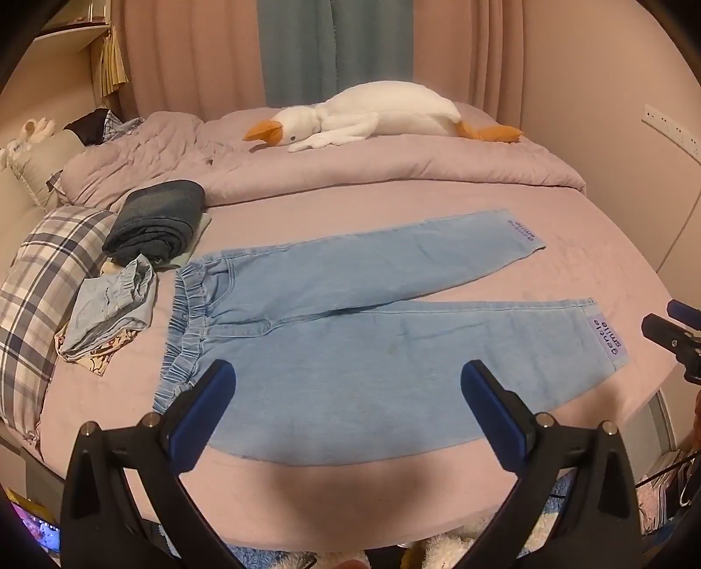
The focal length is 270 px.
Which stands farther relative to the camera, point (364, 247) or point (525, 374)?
point (364, 247)

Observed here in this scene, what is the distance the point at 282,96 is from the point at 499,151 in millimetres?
1016

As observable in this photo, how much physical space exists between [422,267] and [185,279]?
366 mm

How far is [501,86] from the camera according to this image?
1.06m

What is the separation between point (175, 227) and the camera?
16.75 inches

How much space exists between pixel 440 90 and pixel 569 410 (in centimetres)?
149.5

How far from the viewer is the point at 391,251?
0.45 metres

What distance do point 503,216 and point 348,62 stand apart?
1060 millimetres

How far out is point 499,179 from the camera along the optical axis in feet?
2.06

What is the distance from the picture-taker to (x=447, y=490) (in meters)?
0.20

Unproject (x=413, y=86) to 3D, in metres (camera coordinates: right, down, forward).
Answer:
(0.201, -0.653, 0.682)

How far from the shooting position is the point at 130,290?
13.12 inches

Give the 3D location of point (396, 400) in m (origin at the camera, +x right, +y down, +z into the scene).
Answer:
(0.049, 0.123, 0.274)

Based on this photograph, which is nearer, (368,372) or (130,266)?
(368,372)

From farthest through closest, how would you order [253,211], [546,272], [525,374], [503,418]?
[253,211] > [546,272] > [525,374] > [503,418]

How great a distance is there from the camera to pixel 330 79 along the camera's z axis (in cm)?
100.7

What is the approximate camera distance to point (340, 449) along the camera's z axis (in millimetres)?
239

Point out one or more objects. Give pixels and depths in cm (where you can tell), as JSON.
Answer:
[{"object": "dark folded garment", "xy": [158, 223], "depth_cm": 40.7}, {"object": "pink bed sheet", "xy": [394, 197], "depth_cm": 57.6}, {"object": "bunched duvet", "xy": [351, 166], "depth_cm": 59.7}, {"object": "crumpled light blue garment", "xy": [114, 307]}, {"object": "white plush goose", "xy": [373, 114], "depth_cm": 66.5}, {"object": "light blue pants", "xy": [351, 315], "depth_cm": 35.3}]
